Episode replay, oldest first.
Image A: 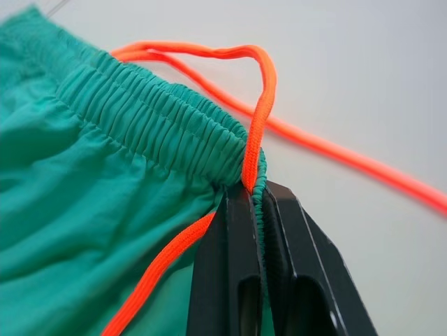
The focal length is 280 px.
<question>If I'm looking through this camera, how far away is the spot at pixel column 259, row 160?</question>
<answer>8.8 centimetres</answer>
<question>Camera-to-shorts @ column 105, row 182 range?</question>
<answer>10.3 centimetres</answer>
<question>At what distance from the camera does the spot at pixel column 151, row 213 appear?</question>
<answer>9.9 centimetres</answer>
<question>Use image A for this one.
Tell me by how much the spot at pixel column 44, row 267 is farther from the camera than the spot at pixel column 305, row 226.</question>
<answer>2.9 centimetres</answer>
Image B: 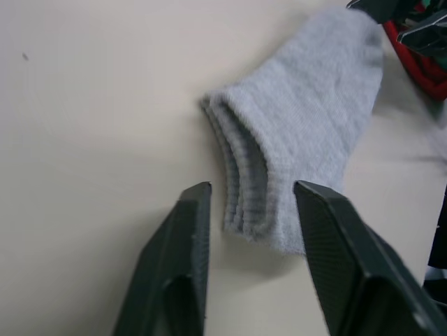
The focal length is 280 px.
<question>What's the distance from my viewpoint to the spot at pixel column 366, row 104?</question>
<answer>18.0 centimetres</answer>
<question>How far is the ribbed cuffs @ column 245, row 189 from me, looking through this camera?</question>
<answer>11.0 centimetres</answer>
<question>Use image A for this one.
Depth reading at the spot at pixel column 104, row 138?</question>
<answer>10.3 centimetres</answer>
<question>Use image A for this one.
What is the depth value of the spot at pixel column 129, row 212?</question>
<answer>9.9 centimetres</answer>
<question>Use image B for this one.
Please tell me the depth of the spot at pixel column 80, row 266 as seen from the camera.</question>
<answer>8.6 centimetres</answer>
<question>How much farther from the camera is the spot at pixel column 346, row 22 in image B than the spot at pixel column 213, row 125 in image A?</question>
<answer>8.8 centimetres</answer>
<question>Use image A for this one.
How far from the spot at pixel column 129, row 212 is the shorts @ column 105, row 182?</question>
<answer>1.5 centimetres</answer>
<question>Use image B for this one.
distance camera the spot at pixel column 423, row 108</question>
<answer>26.5 centimetres</answer>
